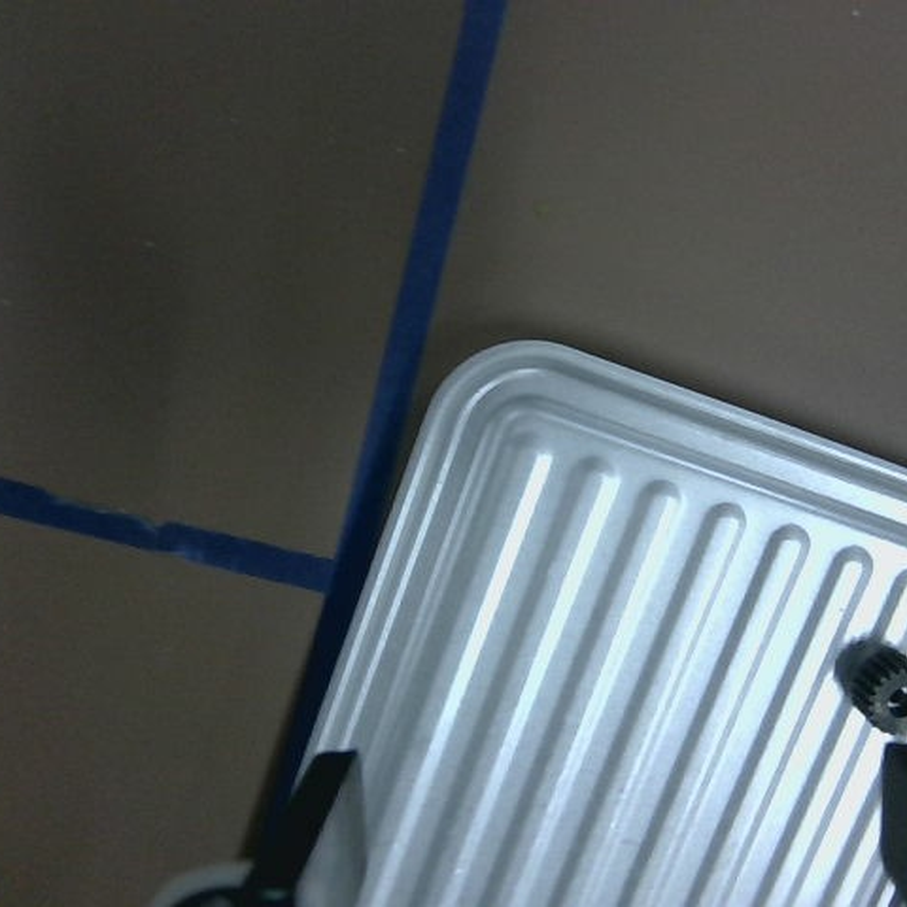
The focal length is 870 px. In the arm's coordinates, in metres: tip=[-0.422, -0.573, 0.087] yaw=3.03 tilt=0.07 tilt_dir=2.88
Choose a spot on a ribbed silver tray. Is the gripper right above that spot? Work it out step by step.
Ribbed silver tray: pixel (592, 707)
Where the gripper would land: (573, 627)
Offset right in the picture ≈ 0.005 m
Offset up in the picture ≈ -0.025 m
Picture right, in the arm's axes = (cos(yaw), sin(yaw)) = (cos(3.03), sin(3.03)) = (-0.994, 0.111)
Picture up, in the arm's axes = (-sin(yaw), cos(yaw)) = (-0.111, -0.994)
Move = offset right * picture right + offset up * picture up = 0.005 * (-0.994, 0.111) + (-0.025) * (-0.111, -0.994) = (-0.002, 0.025) m
Goal = tip + move = (-0.422, -0.573) + (-0.002, 0.025) = (-0.424, -0.548) m
Length of the move = sqrt((-0.002)^2 + 0.025^2) = 0.025 m
Lined up (within 0.02 m)? 0.025 >= 0.02, so no
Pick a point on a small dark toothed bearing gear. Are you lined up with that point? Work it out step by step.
Small dark toothed bearing gear: pixel (885, 684)
Where the gripper would land: (573, 627)
Offset right in the picture ≈ 0.086 m
Offset up in the picture ≈ -0.016 m
Picture right, in the arm's axes = (cos(yaw), sin(yaw)) = (cos(3.03), sin(3.03)) = (-0.994, 0.111)
Picture up, in the arm's axes = (-sin(yaw), cos(yaw)) = (-0.111, -0.994)
Move = offset right * picture right + offset up * picture up = 0.086 * (-0.994, 0.111) + (-0.016) * (-0.111, -0.994) = (-0.084, 0.025) m
Goal = tip + move = (-0.422, -0.573) + (-0.084, 0.025) = (-0.506, -0.548) m
Length of the move = sqrt((-0.084)^2 + 0.025^2) = 0.088 m
Lined up (within 0.02 m)? 0.088 >= 0.02, so no
